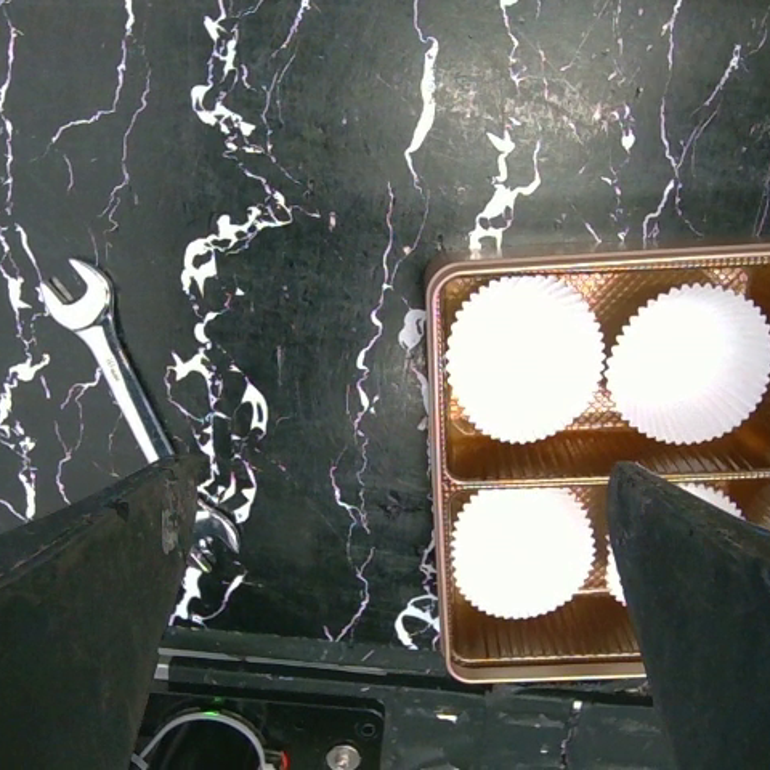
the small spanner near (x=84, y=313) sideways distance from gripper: 155 mm left
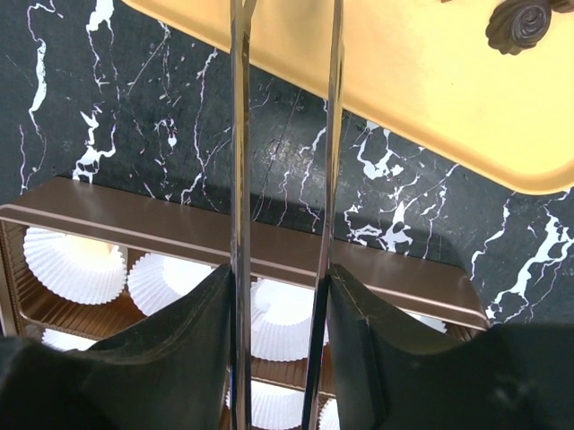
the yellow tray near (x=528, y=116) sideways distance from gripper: 143 mm right
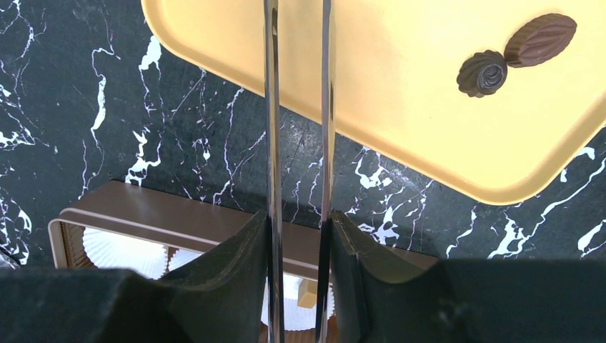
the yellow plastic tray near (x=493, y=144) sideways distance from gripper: 141 mm right
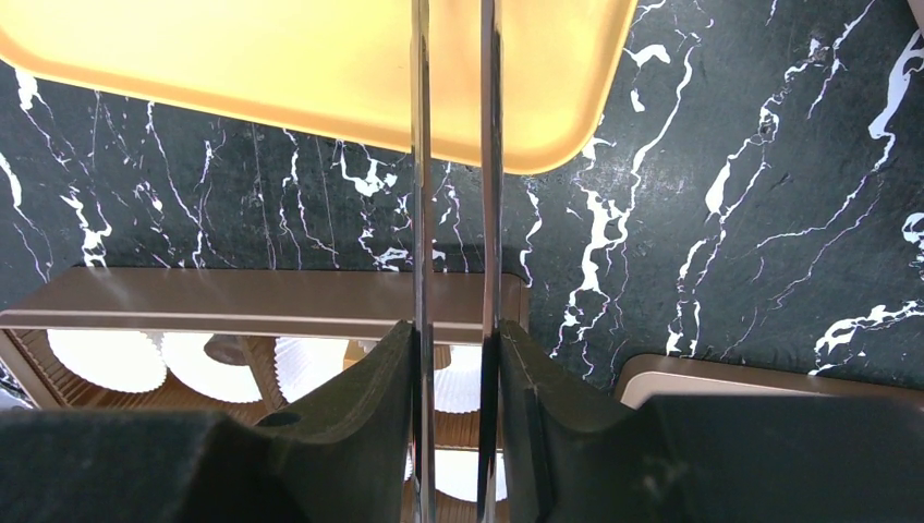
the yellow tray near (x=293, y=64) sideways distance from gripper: 78 mm left
